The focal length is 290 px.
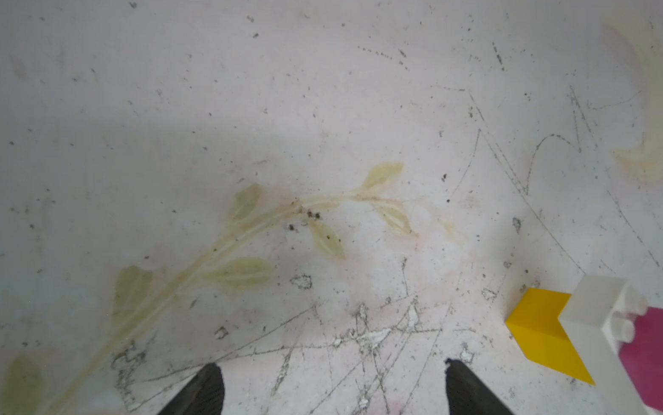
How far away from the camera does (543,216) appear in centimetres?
20.3

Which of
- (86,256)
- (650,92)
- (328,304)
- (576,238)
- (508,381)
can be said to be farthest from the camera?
(650,92)

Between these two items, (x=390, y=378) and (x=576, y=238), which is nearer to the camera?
(x=390, y=378)

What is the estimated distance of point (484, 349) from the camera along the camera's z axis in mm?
174

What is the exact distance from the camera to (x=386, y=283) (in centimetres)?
15.5

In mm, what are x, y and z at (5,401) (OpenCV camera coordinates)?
(-114, 64, 99)

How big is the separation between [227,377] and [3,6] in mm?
161

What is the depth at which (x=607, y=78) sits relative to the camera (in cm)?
24.7

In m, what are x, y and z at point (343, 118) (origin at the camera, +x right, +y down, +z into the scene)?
(0.006, -0.044, 0.155)

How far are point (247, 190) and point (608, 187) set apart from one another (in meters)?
0.286

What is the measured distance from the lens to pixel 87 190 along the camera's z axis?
0.373 ft

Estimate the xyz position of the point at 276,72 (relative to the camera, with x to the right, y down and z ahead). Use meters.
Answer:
(-0.027, -0.062, 0.145)

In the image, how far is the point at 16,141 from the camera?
4.24 inches

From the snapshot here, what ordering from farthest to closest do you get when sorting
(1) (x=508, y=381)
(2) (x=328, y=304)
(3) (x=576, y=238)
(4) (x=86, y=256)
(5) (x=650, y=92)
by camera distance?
(5) (x=650, y=92) → (3) (x=576, y=238) → (1) (x=508, y=381) → (2) (x=328, y=304) → (4) (x=86, y=256)

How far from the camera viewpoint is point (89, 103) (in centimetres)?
11.7

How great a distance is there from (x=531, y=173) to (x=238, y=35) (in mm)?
205

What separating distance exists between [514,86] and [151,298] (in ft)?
0.819

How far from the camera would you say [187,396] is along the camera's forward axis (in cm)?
7.7

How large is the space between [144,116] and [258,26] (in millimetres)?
68

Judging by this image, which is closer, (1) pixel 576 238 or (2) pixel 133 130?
(2) pixel 133 130

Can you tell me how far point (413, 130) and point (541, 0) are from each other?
0.543ft

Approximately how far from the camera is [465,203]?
17.9cm

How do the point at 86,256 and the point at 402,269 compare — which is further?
the point at 402,269
